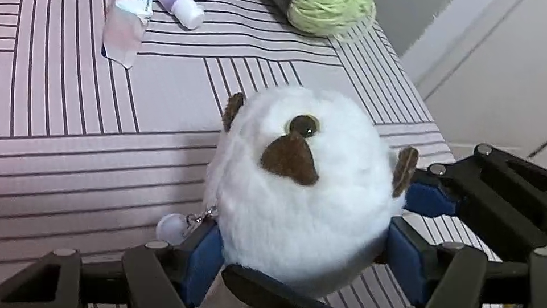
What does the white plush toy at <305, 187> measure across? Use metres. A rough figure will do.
Approx. 0.07 m

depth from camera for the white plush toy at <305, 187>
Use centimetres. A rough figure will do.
Approx. 13 cm

